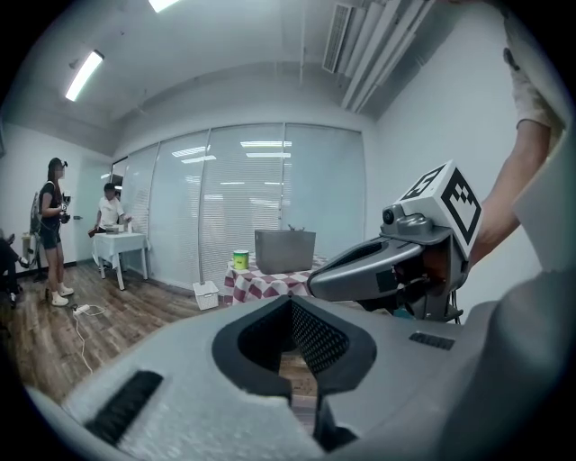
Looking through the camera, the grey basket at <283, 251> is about 0.759 m away.
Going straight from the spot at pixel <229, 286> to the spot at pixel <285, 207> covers 1.107 m.
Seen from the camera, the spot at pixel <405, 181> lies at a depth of 1.180 m.
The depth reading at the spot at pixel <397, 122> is 1.129 m.
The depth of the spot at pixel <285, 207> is 1.624 m.
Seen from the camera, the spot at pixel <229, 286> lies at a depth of 0.777 m.
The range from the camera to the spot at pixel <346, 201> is 1.607 m.
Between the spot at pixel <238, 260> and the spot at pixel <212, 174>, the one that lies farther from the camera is the spot at pixel <212, 174>.
